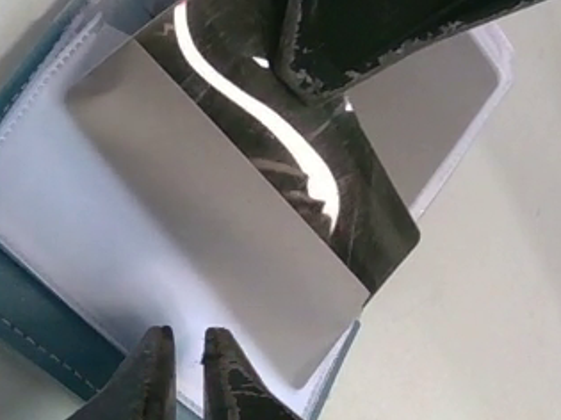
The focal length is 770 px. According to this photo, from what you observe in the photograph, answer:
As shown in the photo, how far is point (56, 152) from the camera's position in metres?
0.14

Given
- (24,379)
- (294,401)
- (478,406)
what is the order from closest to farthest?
(24,379) → (294,401) → (478,406)

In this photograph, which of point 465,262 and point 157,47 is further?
point 465,262

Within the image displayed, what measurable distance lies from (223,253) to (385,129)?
0.05 meters

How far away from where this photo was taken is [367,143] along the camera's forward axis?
0.602 ft

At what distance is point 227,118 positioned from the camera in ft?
0.53

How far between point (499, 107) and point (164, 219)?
14.9cm

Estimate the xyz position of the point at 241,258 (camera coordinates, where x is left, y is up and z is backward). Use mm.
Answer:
(9, -11, -165)

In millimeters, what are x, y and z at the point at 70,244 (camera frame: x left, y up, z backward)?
(39, -6, -139)

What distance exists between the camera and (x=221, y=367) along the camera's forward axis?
0.12 meters

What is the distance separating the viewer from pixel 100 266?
0.14m

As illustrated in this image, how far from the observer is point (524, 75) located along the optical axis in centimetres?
27.8

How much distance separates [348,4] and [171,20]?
1.35 inches

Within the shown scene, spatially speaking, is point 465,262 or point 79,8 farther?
point 465,262

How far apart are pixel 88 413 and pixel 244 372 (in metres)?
0.03

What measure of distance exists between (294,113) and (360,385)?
7.4 cm

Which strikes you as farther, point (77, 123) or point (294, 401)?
point (294, 401)

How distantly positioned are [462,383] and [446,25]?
0.386ft

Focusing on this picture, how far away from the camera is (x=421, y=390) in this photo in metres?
0.21

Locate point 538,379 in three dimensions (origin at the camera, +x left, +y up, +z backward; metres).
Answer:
(-0.083, -0.055, -0.255)

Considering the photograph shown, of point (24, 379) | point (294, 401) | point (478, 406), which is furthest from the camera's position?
point (478, 406)

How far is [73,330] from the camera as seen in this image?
0.454ft

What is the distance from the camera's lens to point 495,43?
21.3 cm
